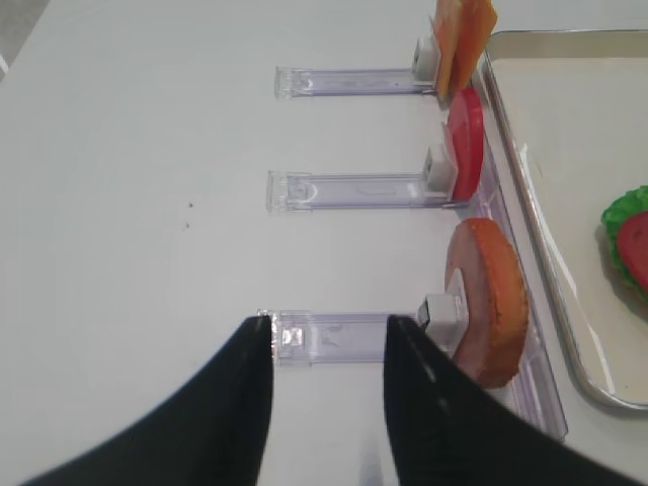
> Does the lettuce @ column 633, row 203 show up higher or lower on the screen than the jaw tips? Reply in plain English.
The lettuce @ column 633, row 203 is higher in the picture.
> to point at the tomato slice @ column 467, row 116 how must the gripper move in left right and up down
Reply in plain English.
The lateral and vertical move bringing the gripper in line with the tomato slice @ column 467, row 116 is 0.100 m right and 0.012 m up.
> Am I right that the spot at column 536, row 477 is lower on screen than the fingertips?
Yes.
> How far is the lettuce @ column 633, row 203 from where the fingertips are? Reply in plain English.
The lettuce @ column 633, row 203 sits 0.335 m from the gripper's fingertips.
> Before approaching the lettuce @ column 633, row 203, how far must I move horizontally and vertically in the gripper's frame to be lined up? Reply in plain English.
The alignment correction needed for the lettuce @ column 633, row 203 in gripper coordinates is 0.227 m right and 0.051 m down.
